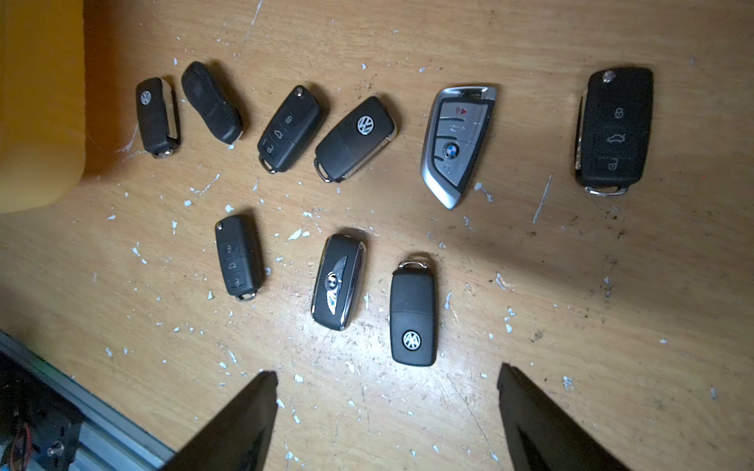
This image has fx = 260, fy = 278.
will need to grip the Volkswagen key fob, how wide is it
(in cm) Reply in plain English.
It measures about 3.2 centimeters.
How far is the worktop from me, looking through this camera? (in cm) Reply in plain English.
Approximately 17.2 centimeters.
